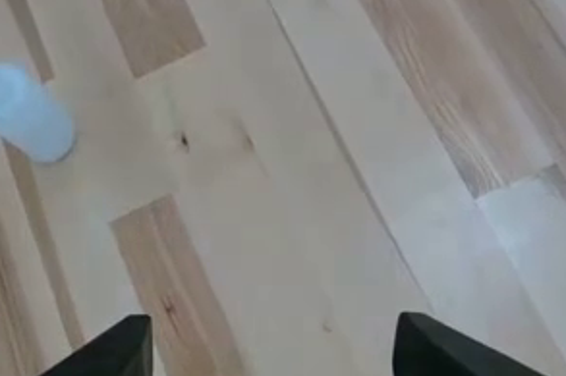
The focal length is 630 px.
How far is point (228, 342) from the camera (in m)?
0.317
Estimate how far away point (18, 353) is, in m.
0.339
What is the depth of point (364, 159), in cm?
32.5
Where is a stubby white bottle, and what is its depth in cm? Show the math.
Pixel: (20, 108)
Opposite edges: (0, 135), (45, 90)
Size in pixels = √((45 − 0)² + (135 − 90)²) = 64 px
Actual size ≈ 3.3 cm
Depth = focal length × actual size ÷ size in pixels = 630 × 3.3 ÷ 64 = 32.5 cm
